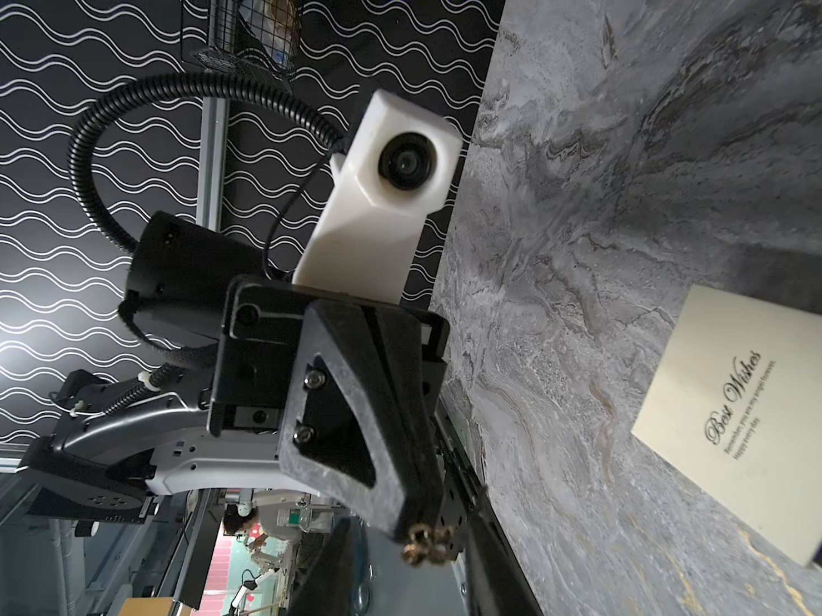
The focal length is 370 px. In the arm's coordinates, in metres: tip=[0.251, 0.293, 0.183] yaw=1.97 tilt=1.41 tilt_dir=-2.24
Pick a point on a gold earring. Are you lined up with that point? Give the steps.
Gold earring: at (427, 545)
Where the gripper would land if lowered straight down: (415, 538)
Error right in the image: about 0.001 m
Error up in the image: about -0.001 m
Image right, in the arm's axes = (cos(yaw), sin(yaw)) = (cos(1.97), sin(1.97)) = (-0.389, 0.921)
Image up, in the arm's axes = (-sin(yaw), cos(yaw)) = (-0.921, -0.389)
Move = error right * image right + error up * image up = 0.001 * (-0.389, 0.921) + (-0.001) * (-0.921, -0.389) = (0.001, 0.001) m
New position = tip + move = (0.251, 0.293) + (0.001, 0.001) = (0.252, 0.294) m
Length of the move = sqrt(0.001^2 + 0.001^2) = 0.001 m
Lined up (within 0.02 m)? 0.001 < 0.02, so yes
